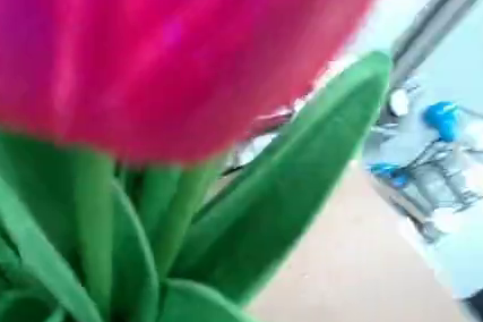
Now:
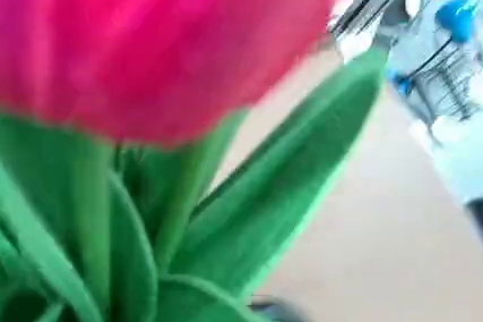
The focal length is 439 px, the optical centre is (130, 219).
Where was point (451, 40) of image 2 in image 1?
[439, 138]
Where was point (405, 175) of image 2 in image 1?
[401, 281]
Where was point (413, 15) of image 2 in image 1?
[400, 115]
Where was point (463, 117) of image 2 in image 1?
[461, 208]
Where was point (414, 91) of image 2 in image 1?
[410, 182]
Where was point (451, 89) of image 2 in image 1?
[447, 180]
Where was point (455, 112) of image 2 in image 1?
[453, 203]
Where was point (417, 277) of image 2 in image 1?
out of view
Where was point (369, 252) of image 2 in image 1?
out of view
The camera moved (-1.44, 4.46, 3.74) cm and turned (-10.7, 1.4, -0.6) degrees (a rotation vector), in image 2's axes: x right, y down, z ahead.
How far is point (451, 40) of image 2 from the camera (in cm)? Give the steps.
Same point in image 1: (439, 138)
Lens distortion: small
With the camera's turn undone = (439, 138) rotated by (10.7, -1.4, 0.6) degrees = (440, 55)
Shift in y = 55 − 40 = 15 px
Pixels from centre = 55 − 219 = -164 px
Depth = (focal length × move down − pixels from centre × move ahead) / shift = (439 × 4.46 − (-164) × 3.74) / 15 = (1957.94 − (-613.36)) / 15 = 2571.3 / 15 = 171.4 cm
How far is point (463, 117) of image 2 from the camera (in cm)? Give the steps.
Same point in image 1: (461, 208)
Lens distortion: too large to triangulate
Depth ≈ 182.2 cm
